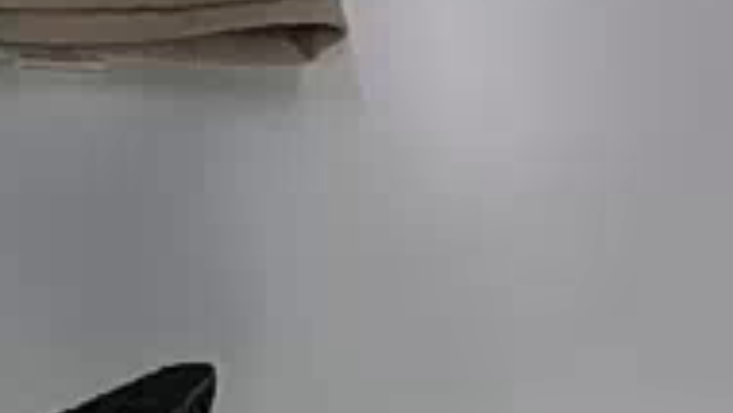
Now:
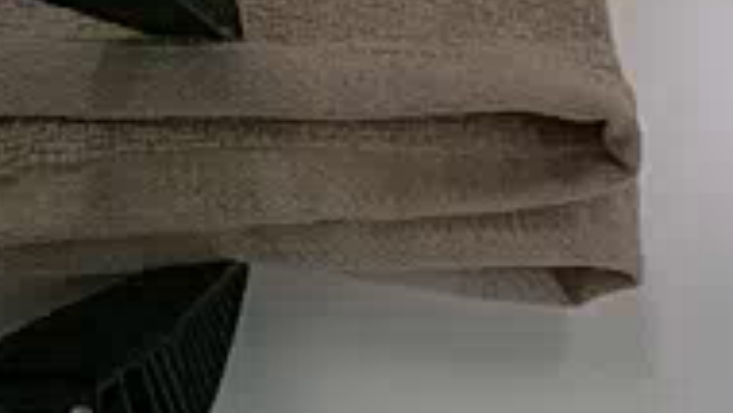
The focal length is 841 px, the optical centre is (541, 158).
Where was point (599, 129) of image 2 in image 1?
out of view
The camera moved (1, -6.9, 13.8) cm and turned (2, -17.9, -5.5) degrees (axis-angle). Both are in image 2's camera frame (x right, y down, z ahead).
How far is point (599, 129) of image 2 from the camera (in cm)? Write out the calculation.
Same point in image 1: out of view, so can't triangulate
Estimated depth ≈ 21.8 cm
